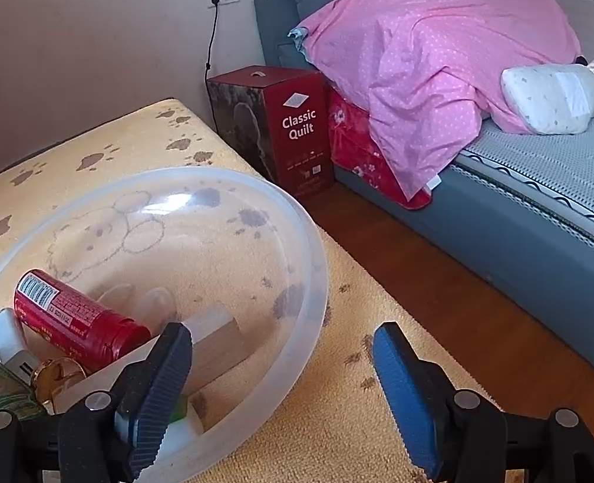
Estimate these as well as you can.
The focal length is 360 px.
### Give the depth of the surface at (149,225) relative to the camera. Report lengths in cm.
26.0 cm

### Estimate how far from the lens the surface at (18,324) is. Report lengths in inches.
6.1 in

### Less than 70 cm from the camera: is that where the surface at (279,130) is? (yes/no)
no

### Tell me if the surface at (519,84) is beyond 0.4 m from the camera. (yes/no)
yes

